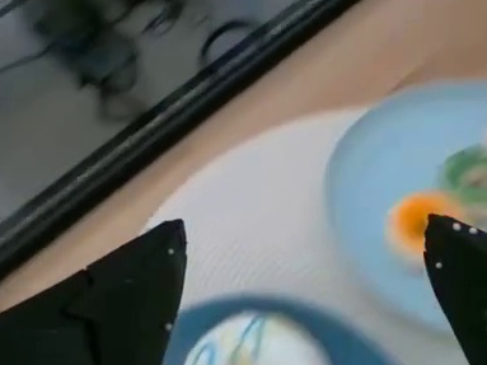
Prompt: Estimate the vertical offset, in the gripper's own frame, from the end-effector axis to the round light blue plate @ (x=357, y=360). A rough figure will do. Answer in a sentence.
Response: I'd say 121 mm down.

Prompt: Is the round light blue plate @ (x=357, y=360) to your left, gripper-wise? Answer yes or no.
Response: No.

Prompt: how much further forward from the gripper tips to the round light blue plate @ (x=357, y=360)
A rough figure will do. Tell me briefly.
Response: Looks like 71 mm.

